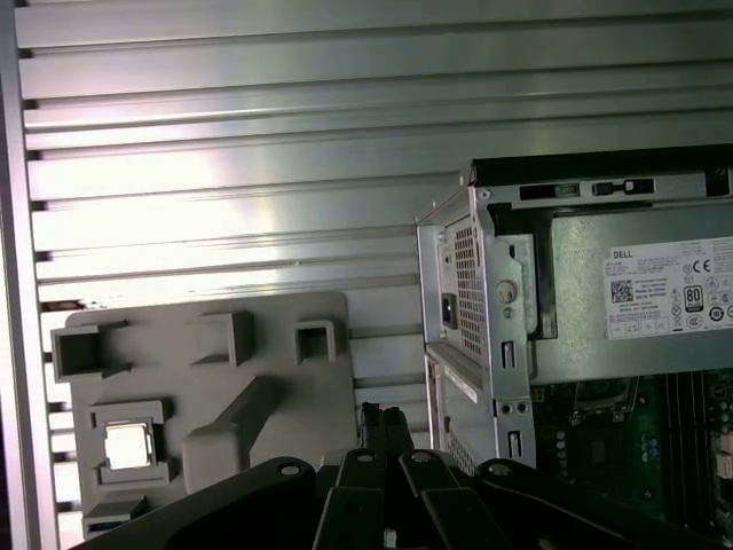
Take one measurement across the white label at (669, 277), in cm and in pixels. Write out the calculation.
Real span ~ 4.3 cm
Opposite edges: (666, 242), (674, 334)
Span in the image = sqrt((674 - 666)**2 + (334 - 242)**2) = 92 px
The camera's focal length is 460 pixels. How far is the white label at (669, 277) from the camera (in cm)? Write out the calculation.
Distance from the camera = focal length * real span / span in the image = 460 * 4.3 / 92 = 21.5 cm
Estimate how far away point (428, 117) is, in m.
0.362
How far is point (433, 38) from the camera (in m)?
0.361
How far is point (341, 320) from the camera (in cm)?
35.8
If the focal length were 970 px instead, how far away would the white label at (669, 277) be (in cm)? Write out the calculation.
Distance from the camera = focal length * real span / span in the image = 970 * 4.3 / 92 = 45.3 cm
